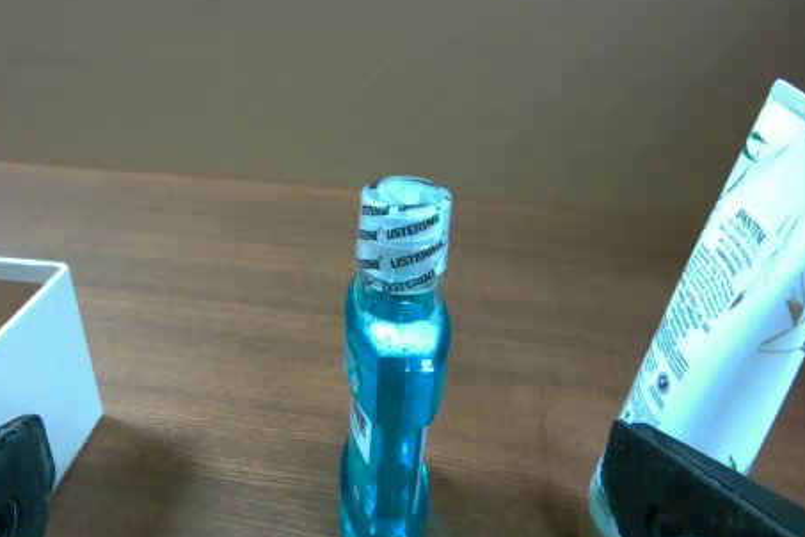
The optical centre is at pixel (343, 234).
Measured from the gripper fingertips, where does the shampoo tube sit? Use cm and the camera axes x right, y up, z forward, and give x, y, z. -> 12.8, 0.9, 8.5
Measured from the gripper fingertips, where does the mouthwash sit? Use cm and the camera axes x right, y up, z forward, and give x, y, z. -> 1.9, -2.0, 10.1
